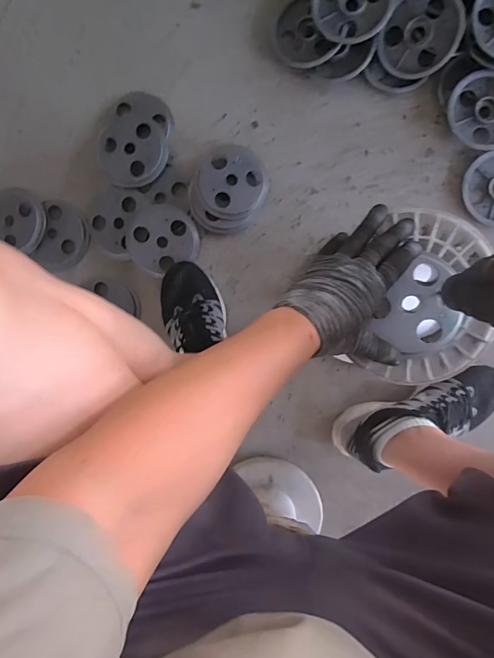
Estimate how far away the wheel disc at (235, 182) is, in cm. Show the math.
Endpoints: (231, 144), (231, 219)
Actual span ≈ 12.6 cm
Span in the image = 219 − 144 = 75 px
Focal length ≈ 390 px
Distance from the camera = focal length × actual span ÷ span in the image = 390 × 12.6 ÷ 75 = 65.5 cm
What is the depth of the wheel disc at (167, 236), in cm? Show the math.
Endpoints: (126, 241), (199, 241)
Actual span ≈ 12.8 cm
Span in the image = 199 − 126 = 73 px
Distance from the camera = focal length × actual span ÷ span in the image = 390 × 12.8 ÷ 73 = 68.4 cm
